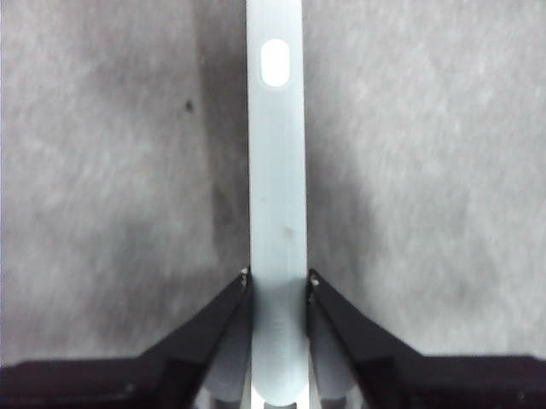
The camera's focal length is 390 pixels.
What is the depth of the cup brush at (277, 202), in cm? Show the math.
Real size ≈ 1.7 cm
Edges: (249, 203), (305, 202)
Apparent size = √((305 - 249)² + (203 - 202)²) = 56 px
Distance = focal length · real size / apparent size = 390 · 1.7 / 56 = 11.8 cm
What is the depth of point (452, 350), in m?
0.142
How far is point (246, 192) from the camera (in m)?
0.140
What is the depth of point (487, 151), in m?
0.153
